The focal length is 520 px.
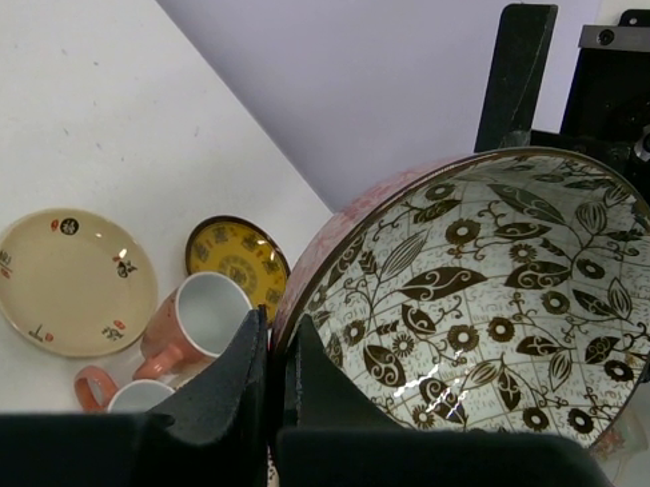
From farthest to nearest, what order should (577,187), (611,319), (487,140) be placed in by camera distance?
(487,140) → (611,319) → (577,187)

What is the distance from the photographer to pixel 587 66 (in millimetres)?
225

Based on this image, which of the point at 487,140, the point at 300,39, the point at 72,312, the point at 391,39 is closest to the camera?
the point at 487,140

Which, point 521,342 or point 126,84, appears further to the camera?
point 126,84

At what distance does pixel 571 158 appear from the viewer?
134 millimetres

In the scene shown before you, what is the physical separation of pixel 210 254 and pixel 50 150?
0.20 meters

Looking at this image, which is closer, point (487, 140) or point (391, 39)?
point (487, 140)

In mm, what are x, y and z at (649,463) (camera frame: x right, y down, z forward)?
(502, 341, 810)

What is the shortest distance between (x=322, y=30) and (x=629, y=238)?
67.4 cm

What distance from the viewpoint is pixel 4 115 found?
0.53m

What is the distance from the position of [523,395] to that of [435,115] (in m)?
0.62

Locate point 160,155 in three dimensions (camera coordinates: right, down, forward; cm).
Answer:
(-20.4, -10.9, 64.4)

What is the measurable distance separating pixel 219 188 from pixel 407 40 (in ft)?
1.05

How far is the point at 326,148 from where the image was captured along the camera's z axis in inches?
33.02

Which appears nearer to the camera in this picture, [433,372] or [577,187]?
[577,187]

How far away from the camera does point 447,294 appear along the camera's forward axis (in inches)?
7.31

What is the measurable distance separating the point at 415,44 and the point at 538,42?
527mm

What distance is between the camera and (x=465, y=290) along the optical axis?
0.608 feet

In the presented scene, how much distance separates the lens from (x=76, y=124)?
0.58m

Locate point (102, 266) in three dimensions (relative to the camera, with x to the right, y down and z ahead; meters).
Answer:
(-0.225, 0.023, 0.518)

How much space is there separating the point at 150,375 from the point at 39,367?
10.4cm

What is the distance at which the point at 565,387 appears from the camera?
0.17 meters

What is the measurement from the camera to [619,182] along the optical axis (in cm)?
13.9
